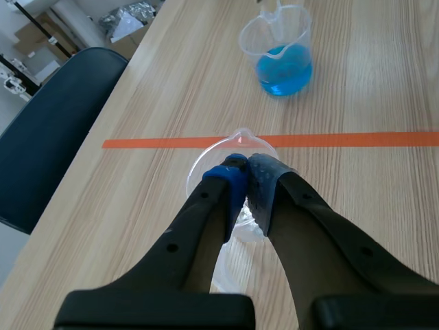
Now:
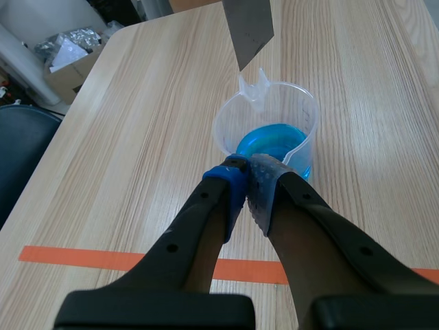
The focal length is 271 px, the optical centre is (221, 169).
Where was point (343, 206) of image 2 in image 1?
[332, 100]
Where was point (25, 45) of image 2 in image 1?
[90, 18]
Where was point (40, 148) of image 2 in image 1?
[113, 81]
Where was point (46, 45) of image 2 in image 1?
[109, 18]
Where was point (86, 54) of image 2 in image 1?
[141, 26]
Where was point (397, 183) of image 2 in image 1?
[375, 83]
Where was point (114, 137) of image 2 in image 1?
[168, 69]
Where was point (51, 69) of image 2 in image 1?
[111, 39]
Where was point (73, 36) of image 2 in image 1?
[131, 9]
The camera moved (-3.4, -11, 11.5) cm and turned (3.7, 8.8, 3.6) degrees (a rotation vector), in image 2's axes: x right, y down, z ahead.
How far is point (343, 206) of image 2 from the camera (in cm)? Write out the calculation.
In image 1: (332, 100)
Lens distortion: small
With the camera's turn undone = (332, 100) rotated by (-3.7, -8.8, -3.6) degrees = (281, 116)
Disparity in y = 116 - 206 = -90 px
Pixels from centre = 116 - 169 = -53 px
Depth = (focal length * move down - pixels from centre * move ahead) / disparity = (271 * (-11) - (-53) * 11.5) / (-90) = (-2981 - (-609.5)) / (-90) = -2371.5 / (-90) = 26.4 cm
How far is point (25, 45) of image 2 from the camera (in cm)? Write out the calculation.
In image 1: (90, 18)
Lens distortion: small
With the camera's turn undone = (90, 18) rotated by (-3.7, -8.8, -3.6) degrees = (30, 38)
Disparity in y = 38 - 45 = -7 px, too small to triangulate
Depth ~ 190.8 cm
